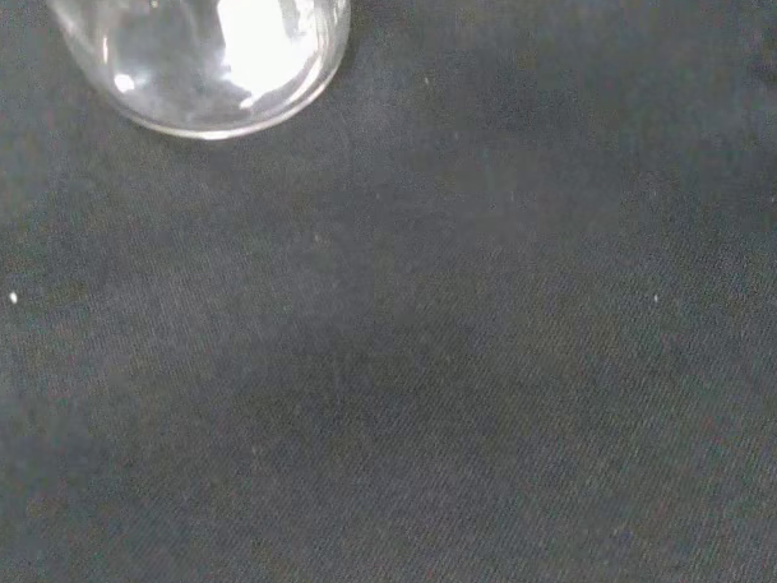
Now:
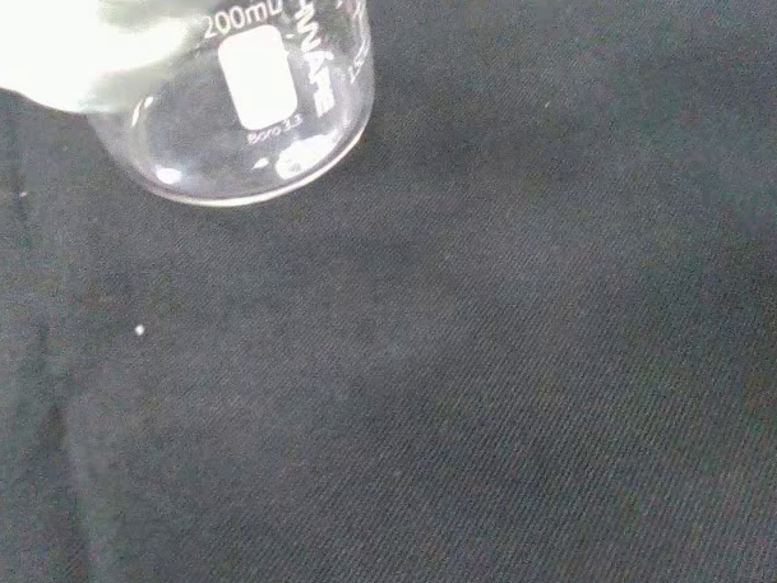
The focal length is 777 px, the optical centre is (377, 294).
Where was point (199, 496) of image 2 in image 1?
[70, 472]
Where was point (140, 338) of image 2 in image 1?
[13, 306]
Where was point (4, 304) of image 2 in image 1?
out of view
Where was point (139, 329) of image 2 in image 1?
[13, 296]
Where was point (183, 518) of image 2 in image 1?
[54, 492]
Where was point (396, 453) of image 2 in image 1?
[257, 437]
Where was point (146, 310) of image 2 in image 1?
[21, 275]
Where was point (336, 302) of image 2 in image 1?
[211, 282]
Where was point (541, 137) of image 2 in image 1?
[424, 116]
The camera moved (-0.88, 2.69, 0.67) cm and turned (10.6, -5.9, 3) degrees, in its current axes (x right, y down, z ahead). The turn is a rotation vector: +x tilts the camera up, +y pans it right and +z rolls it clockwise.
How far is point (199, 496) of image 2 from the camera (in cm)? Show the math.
Match in image 1: (70, 472)
Lens distortion: small
With the camera's turn undone = (70, 472) rotated by (-10.6, 5.9, -3) degrees = (157, 637)
Disparity in y = 637 - 496 = 141 px
Pixels from centre = 637 - 294 = 343 px
Depth = (focal length · move down - pixels from centre · move ahead) / disparity = (777 · 2.69 - 343 · 0.67) / 141 = (2090.13 - 229.81) / 141 = 1860.32 / 141 = 13.2 cm
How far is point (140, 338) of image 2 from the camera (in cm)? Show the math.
Match in image 1: (13, 306)
Lens distortion: small
With the camera's turn undone = (13, 306) rotated by (-10.6, 5.9, -3) degrees = (105, 465)
Disparity in y = 465 - 338 = 127 px
Pixels from centre = 465 - 294 = 171 px
Depth = (focal length · move down - pixels from centre · move ahead) / disparity = (777 · 2.69 - 171 · 0.67) / 127 = (2090.13 - 114.57) / 127 = 1975.56 / 127 = 15.6 cm
